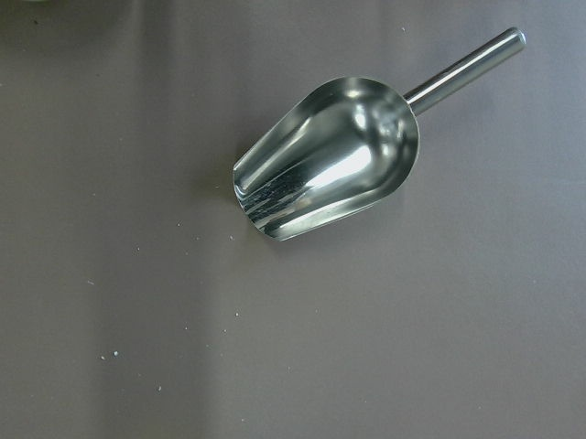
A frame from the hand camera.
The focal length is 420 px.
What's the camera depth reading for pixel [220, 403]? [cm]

about 34.8 centimeters

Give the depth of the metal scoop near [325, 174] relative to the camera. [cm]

about 32.5 centimeters

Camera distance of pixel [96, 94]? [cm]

about 34.4 centimeters

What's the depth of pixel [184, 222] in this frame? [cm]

about 34.7 centimeters

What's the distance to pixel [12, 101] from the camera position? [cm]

about 34.1 centimeters

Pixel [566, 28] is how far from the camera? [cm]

about 36.1 centimeters

